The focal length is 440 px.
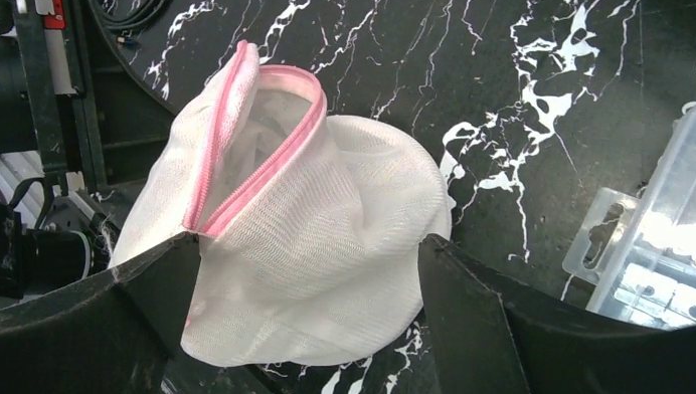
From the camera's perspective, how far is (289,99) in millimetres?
190

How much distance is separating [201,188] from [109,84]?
12.1 cm

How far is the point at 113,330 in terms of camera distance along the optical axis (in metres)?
0.087

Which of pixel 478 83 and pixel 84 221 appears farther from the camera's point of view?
pixel 84 221

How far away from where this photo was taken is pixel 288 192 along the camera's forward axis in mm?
152

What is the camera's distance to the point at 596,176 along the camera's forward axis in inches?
9.17

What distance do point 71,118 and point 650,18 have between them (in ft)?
0.981

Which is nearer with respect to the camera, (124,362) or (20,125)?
(124,362)

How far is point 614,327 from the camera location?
6.6 cm

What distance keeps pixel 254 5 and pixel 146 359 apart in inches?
13.77

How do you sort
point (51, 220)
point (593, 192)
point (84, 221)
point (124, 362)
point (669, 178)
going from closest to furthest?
point (124, 362), point (669, 178), point (593, 192), point (84, 221), point (51, 220)

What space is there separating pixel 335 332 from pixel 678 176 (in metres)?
0.160

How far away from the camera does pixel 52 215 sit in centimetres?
48.6

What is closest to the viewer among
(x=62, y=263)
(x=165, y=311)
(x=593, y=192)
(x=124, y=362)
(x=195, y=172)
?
(x=124, y=362)

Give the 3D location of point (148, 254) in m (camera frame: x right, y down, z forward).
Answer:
(-0.054, 0.016, 0.115)

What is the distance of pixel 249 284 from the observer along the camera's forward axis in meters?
0.162

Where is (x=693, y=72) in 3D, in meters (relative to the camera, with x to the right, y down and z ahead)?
(0.170, -0.061, 0.220)

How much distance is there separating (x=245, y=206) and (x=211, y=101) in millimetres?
46

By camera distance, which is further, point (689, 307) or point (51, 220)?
point (51, 220)

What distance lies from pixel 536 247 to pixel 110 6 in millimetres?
530

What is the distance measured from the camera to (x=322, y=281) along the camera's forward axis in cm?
17.4

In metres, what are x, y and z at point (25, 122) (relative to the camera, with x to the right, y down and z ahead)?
(-0.151, -0.035, 0.196)

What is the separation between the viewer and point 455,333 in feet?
0.355
